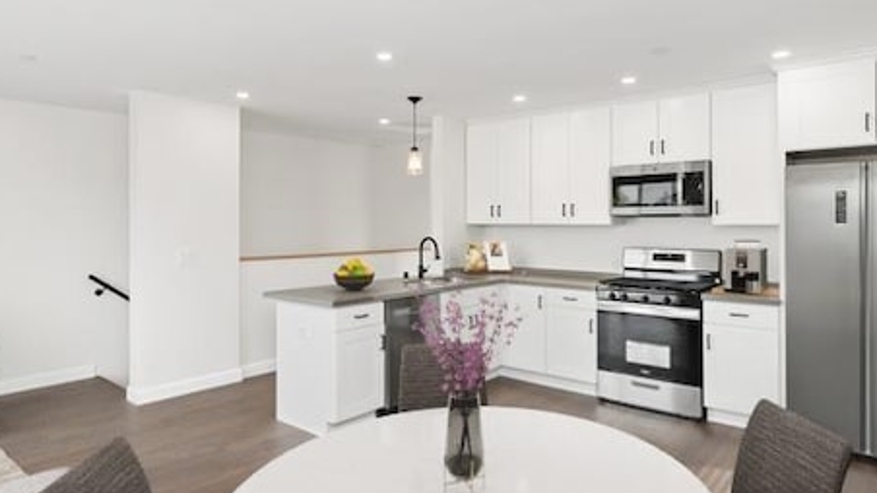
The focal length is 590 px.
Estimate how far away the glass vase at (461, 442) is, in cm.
152.1
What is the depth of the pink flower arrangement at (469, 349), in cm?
151.9
